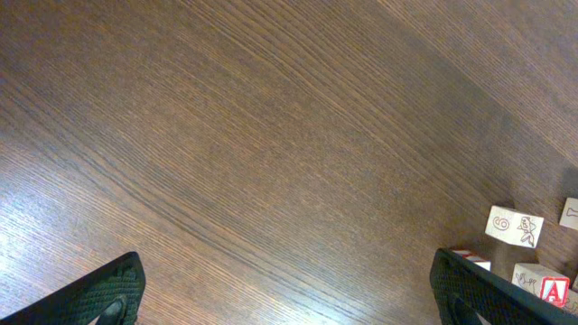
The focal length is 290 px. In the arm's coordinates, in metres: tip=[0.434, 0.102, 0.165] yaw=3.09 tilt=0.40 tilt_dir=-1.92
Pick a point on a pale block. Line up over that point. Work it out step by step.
Pale block: at (515, 227)
Going straight down, the gripper lands at: (265, 185)
Gap right in the picture ≈ 0.231 m
Gap up in the picture ≈ -0.037 m
Picture right, in the arm's axes = (cos(yaw), sin(yaw)) = (cos(3.09), sin(3.09)) = (-0.999, 0.052)
Picture up, in the arm's axes = (-sin(yaw), cos(yaw)) = (-0.052, -0.999)
Move = gap right × picture right + gap up × picture up = 0.231 × (-0.999, 0.052) + (-0.037) × (-0.052, -0.999) = (-0.229, 0.049) m
Target = tip + move = (0.434, 0.102) + (-0.229, 0.049) = (0.205, 0.151) m
Distance to move = √((-0.229)² + 0.049²) = 0.234 m
Already lined up (within 0.02 m)? 0.234 ≥ 0.02, so no
